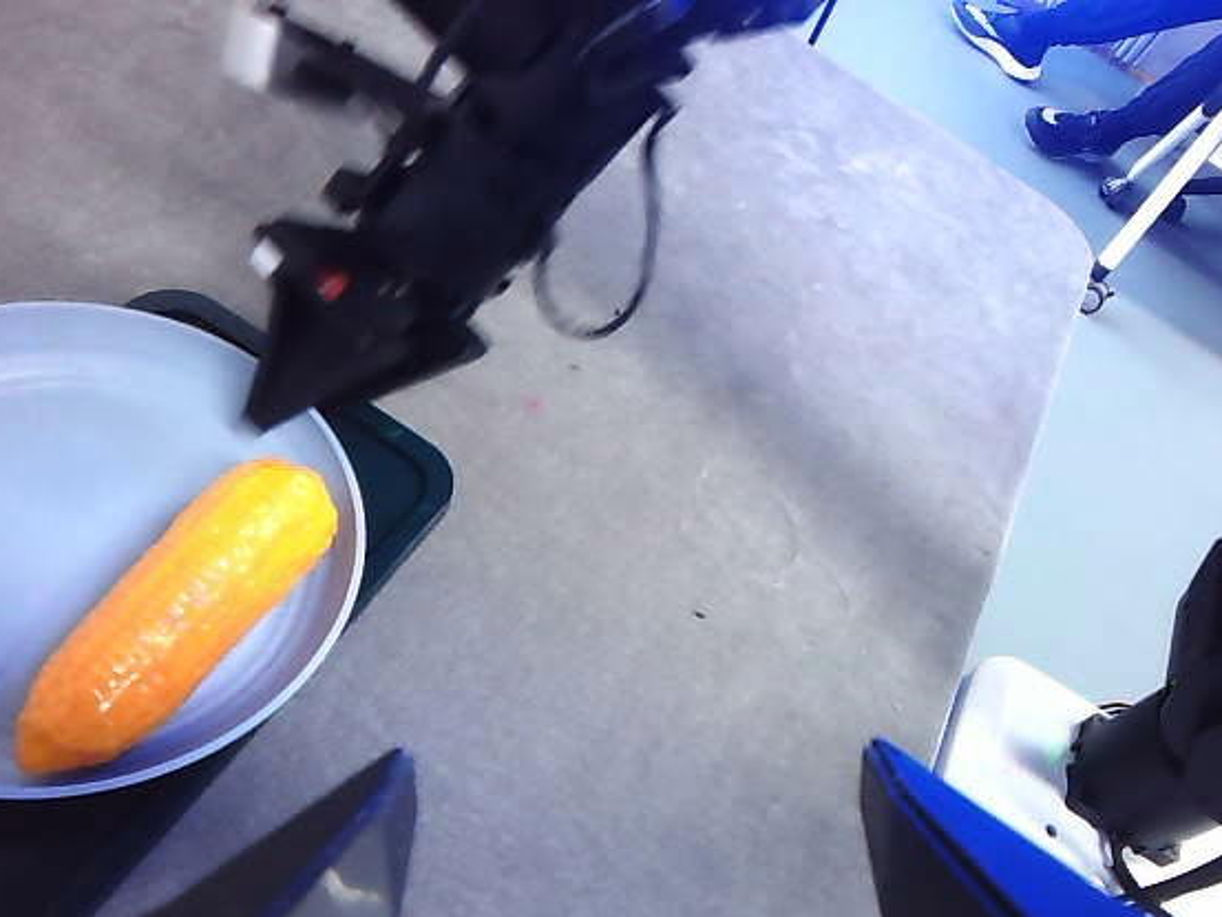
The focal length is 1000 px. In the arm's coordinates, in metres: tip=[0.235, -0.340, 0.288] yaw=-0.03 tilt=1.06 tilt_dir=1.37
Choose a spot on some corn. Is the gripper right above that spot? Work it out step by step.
Corn: pixel (259, 529)
Going straight down, the gripper lands: below the image
Gap right in the image: about -0.087 m
Gap up in the image: about 0.181 m
Image right, in the arm's axes = (cos(yaw), sin(yaw)) = (cos(-0.03), sin(-0.03)) = (1.000, -0.030)
Image up, in the arm's axes = (-sin(yaw), cos(yaw)) = (0.030, 1.000)
Move = gap right * image right + gap up * image up = -0.087 * (1.000, -0.030) + 0.181 * (0.030, 1.000) = (-0.082, 0.184) m
Target = tip + move = (0.235, -0.340) + (-0.082, 0.184) = (0.153, -0.156) m
Length of the move = sqrt((-0.082)^2 + 0.184^2) = 0.201 m
Lined up (within 0.02 m)? 0.201 >= 0.02, so no
